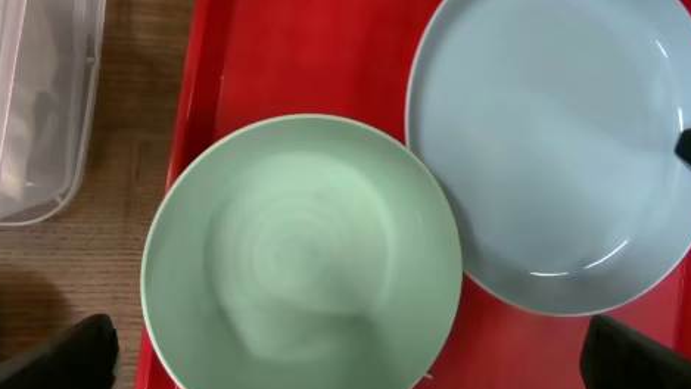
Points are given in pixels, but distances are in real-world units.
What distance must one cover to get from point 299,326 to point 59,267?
10.6 cm

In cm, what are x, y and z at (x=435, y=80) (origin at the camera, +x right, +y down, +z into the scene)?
(4.4, -5.6, 23.3)

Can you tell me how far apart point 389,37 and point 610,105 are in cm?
13.1

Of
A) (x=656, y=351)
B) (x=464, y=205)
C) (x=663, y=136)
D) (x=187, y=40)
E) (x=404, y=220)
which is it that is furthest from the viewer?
(x=663, y=136)

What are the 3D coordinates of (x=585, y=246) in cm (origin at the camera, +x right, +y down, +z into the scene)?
(12.9, 2.8, 25.6)

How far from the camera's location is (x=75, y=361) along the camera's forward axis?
0.08m

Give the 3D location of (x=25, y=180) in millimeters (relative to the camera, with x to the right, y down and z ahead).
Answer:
(-101, -5, 152)

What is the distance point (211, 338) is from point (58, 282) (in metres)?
0.07

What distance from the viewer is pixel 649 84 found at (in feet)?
0.86

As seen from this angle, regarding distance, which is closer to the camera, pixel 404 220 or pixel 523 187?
pixel 404 220

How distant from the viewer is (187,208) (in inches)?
7.12

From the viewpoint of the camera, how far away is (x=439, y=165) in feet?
0.78

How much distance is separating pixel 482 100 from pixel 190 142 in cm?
14.3

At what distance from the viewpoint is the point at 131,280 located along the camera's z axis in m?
0.21

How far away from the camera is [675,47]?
0.840 feet

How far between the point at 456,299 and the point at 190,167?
4.46 inches

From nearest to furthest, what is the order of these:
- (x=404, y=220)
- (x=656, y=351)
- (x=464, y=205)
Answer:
1. (x=656, y=351)
2. (x=404, y=220)
3. (x=464, y=205)

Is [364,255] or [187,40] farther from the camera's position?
[364,255]

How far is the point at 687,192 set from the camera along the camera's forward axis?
25.6cm

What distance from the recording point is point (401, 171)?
0.20 meters

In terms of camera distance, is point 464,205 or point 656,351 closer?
point 656,351

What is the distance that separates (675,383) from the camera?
0.07m

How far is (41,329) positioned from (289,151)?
0.13 m
